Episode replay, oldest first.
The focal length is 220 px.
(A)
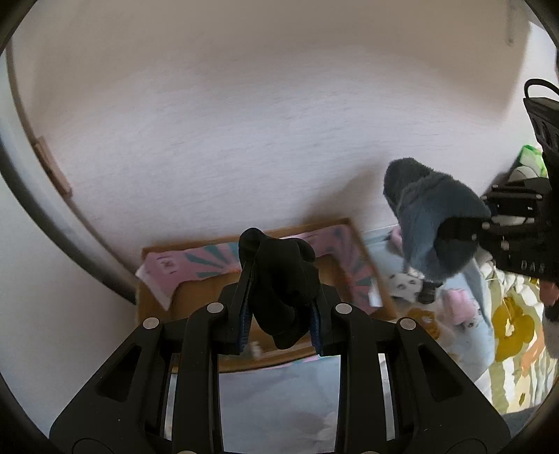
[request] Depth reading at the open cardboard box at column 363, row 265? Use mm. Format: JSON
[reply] {"answer_mm": 291}
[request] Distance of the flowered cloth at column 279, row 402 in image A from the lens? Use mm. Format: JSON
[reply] {"answer_mm": 241}
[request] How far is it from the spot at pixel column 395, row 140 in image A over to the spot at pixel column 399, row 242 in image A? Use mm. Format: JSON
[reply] {"answer_mm": 244}
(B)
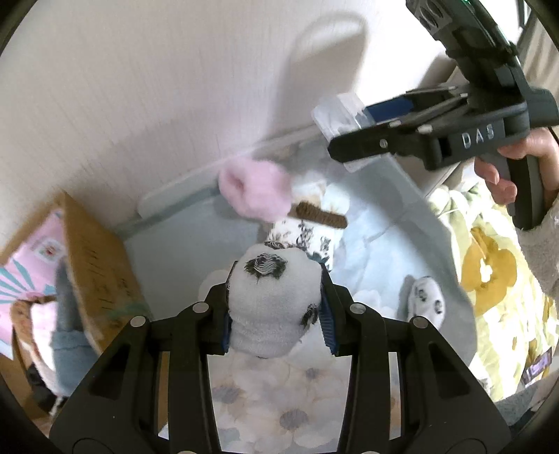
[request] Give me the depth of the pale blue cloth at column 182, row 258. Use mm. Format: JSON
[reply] {"answer_mm": 210}
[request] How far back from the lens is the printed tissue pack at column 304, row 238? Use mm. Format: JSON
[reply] {"answer_mm": 220}
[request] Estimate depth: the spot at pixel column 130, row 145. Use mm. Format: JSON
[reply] {"answer_mm": 137}
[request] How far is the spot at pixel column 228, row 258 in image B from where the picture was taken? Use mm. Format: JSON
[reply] {"answer_mm": 217}
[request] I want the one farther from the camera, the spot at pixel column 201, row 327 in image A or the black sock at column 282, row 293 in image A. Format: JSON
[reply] {"answer": "black sock at column 282, row 293 in image A"}
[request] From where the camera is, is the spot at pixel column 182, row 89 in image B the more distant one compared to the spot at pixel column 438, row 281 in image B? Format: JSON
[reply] {"answer": false}
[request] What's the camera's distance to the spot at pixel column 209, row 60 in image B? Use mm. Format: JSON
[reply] {"answer_mm": 120}
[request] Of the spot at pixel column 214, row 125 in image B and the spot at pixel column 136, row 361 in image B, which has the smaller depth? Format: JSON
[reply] {"answer": "spot at pixel column 136, row 361 in image B"}
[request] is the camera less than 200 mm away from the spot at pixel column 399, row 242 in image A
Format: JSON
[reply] {"answer": false}
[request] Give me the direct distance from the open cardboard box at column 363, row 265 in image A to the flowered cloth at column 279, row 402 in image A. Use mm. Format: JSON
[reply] {"answer_mm": 244}
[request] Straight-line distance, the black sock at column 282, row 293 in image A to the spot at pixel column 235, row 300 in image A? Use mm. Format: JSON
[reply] {"answer_mm": 22}
